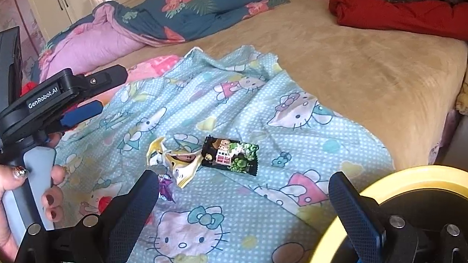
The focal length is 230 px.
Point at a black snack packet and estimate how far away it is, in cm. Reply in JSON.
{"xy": [228, 154], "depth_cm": 30.3}
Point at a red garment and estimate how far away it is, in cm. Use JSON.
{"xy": [400, 15], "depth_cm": 50.7}
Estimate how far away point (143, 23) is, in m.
0.959
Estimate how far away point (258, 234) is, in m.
0.225
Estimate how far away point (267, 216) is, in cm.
23.9
